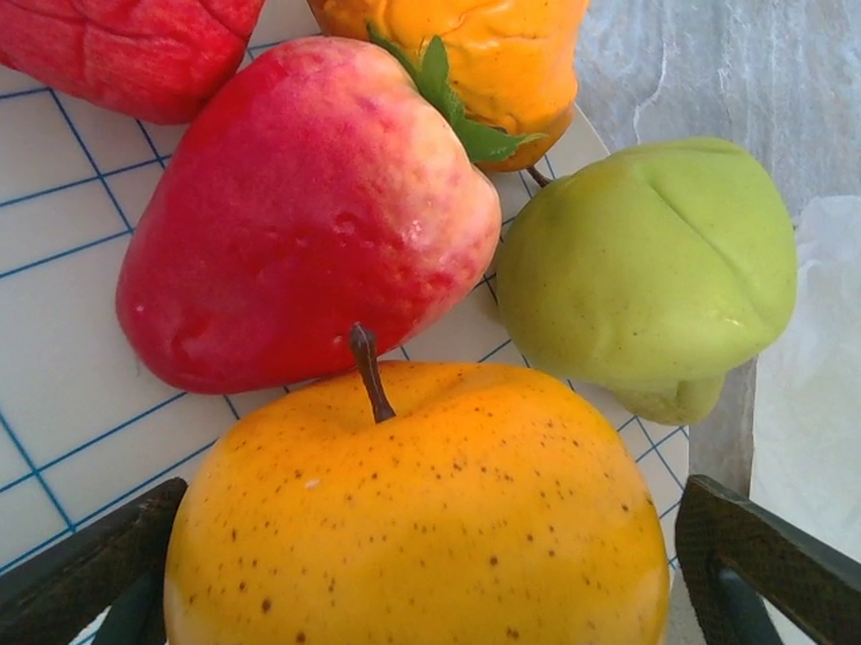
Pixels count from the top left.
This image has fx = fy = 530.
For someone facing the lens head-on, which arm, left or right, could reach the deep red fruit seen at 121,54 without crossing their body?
right
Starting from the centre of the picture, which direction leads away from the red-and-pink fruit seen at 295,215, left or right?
right
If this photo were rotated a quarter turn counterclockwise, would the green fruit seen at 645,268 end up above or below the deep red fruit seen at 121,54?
above
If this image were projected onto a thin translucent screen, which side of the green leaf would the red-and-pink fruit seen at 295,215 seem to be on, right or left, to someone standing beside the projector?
left
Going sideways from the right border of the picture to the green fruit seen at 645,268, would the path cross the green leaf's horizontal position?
no
